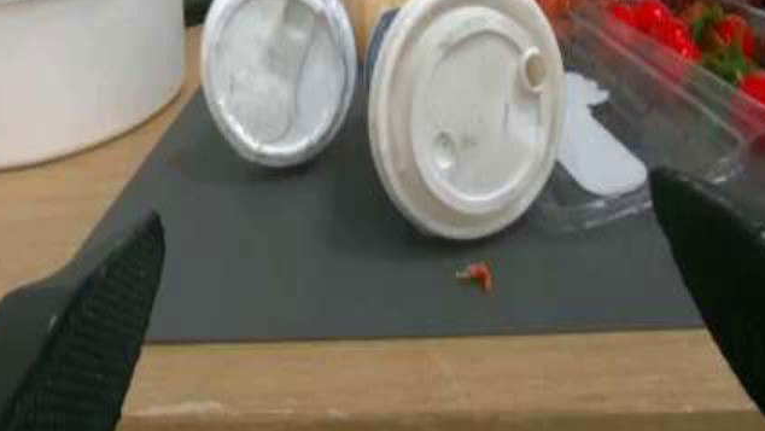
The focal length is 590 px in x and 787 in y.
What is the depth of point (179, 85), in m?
0.464
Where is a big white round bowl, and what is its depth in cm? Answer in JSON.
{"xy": [27, 51], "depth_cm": 35.5}
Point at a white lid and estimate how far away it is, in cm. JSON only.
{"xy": [465, 108], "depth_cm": 24.3}
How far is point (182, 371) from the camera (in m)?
0.228
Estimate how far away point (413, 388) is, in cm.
20.7
